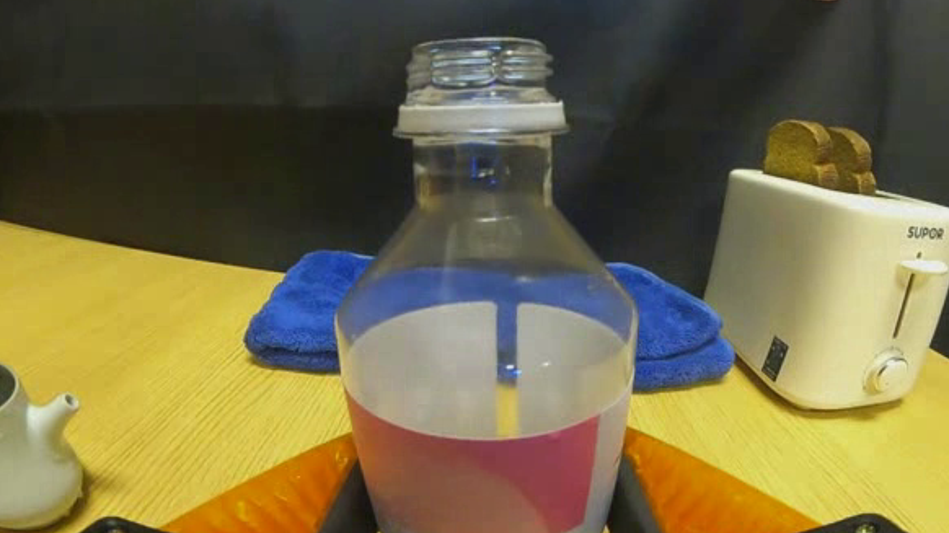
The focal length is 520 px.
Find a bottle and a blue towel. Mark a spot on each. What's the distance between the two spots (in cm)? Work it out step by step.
Bottle: pixel (486, 312), depth ≈ 8.6 cm
Blue towel: pixel (291, 339), depth ≈ 29.1 cm
Difference in the image plane ≈ 13.7 cm
Depth difference = 29.1 - 8.6 = 20.5 cm
Straight-line distance = √(difference in the image plane² + depth difference²) = √(13.7² + 20.5²) = 24.7 cm
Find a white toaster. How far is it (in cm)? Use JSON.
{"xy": [834, 258], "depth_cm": 24.6}
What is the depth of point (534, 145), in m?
0.094
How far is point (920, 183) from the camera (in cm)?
46.8
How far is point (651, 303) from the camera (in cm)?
36.6
